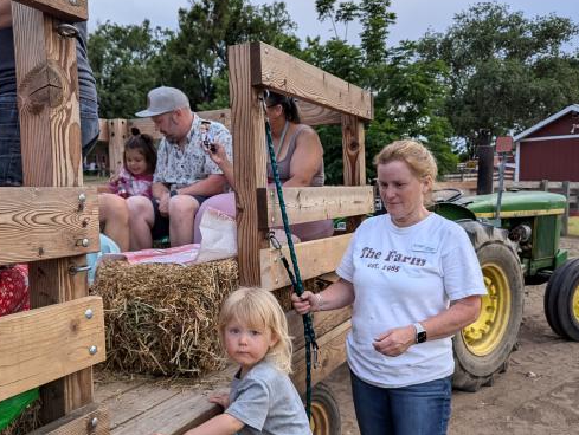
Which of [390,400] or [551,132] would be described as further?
[551,132]

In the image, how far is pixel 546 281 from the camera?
22.3ft

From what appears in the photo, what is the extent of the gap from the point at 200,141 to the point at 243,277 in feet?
4.54

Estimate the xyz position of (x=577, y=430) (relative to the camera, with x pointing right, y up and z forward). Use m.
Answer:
(1.91, -1.43, 4.02)

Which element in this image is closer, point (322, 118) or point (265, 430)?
point (265, 430)

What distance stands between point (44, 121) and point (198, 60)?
110ft

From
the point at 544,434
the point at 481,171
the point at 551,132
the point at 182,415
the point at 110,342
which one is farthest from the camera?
the point at 551,132

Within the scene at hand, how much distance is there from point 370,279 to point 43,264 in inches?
48.0

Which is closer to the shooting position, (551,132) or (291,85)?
(291,85)

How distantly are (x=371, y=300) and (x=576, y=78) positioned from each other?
49.0m

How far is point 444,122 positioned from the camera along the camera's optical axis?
33.1 feet

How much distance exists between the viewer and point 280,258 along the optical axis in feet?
8.52

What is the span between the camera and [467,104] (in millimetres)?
43891

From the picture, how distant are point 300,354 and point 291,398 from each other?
73 cm

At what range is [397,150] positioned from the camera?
2.22 meters

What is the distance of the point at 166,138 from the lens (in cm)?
386

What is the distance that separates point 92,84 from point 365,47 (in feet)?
25.6

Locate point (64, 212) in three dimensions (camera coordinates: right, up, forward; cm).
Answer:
(-58, 1, 148)

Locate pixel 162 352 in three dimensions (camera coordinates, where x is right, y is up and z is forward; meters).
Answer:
(-0.53, -0.57, 2.40)

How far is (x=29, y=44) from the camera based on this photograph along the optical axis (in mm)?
1534

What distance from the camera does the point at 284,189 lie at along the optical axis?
265cm

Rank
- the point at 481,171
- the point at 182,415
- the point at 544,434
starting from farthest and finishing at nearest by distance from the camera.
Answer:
the point at 481,171 → the point at 544,434 → the point at 182,415

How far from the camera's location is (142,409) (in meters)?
2.03
